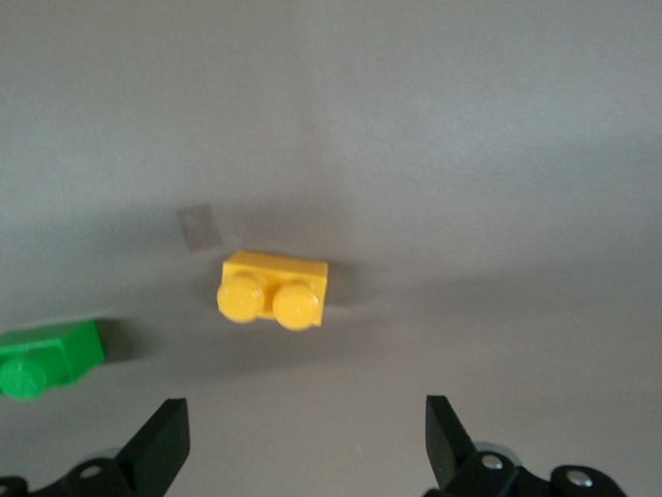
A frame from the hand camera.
[request] When passing the yellow block seen at (273, 289) over to the green brick seen at (47, 359), does the object travel leftward in the photo?
[reply] Yes
[request] Along the image's horizontal, which way should someone push the green brick seen at (47, 359) to move it toward the yellow block seen at (273, 289), right or left?
[reply] Right
